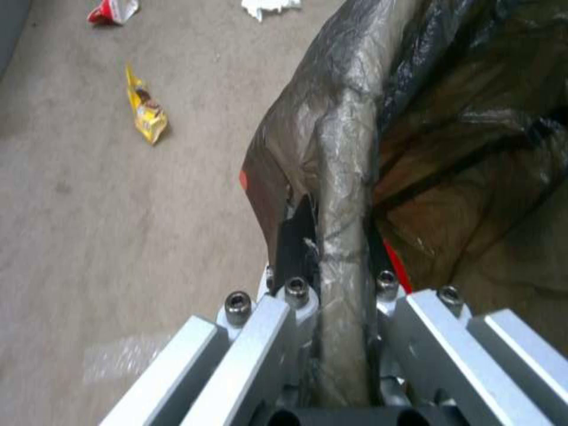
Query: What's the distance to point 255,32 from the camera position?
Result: 35.7 in
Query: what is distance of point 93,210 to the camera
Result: 23.3 in
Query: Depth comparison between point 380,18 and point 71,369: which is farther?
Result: Point 71,369
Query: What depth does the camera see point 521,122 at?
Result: 8.0 in
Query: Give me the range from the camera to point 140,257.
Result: 21.7 in
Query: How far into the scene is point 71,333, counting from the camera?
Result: 19.1 in
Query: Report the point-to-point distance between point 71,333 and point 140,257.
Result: 5.5 in
